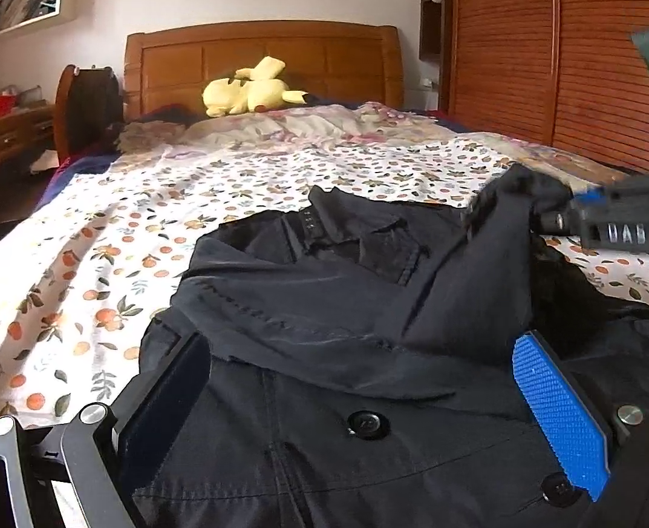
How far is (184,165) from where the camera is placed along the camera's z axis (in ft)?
3.226

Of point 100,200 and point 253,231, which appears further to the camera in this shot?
point 100,200

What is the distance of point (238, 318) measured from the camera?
323 millimetres

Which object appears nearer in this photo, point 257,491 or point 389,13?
point 257,491

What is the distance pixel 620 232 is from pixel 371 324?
23.3cm

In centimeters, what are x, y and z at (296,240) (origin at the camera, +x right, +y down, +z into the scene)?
(-3.7, -3.0, 47.8)

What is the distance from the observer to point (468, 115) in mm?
1494

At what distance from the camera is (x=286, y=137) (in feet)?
4.242

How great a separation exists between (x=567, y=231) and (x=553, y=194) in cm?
3.5

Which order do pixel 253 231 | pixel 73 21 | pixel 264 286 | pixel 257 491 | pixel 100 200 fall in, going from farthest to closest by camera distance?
1. pixel 73 21
2. pixel 100 200
3. pixel 253 231
4. pixel 264 286
5. pixel 257 491

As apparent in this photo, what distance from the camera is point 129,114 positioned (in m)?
1.550

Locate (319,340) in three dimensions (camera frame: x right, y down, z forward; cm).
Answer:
(-0.5, 6.3, 30.2)

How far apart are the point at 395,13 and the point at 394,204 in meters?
1.813

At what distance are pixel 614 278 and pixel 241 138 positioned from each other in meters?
1.276

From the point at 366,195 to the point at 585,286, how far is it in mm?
435

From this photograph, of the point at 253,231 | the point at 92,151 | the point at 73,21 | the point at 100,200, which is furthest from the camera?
the point at 73,21

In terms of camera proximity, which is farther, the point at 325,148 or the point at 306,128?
the point at 306,128

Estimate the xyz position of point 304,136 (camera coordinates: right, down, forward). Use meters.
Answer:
(-0.080, -0.471, 1.330)

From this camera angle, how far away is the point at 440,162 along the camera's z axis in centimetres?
91.1

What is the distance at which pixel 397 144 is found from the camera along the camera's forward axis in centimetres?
113.8

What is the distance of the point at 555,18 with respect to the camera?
83.5 cm

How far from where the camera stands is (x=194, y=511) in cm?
16.5

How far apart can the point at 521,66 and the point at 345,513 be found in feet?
4.697
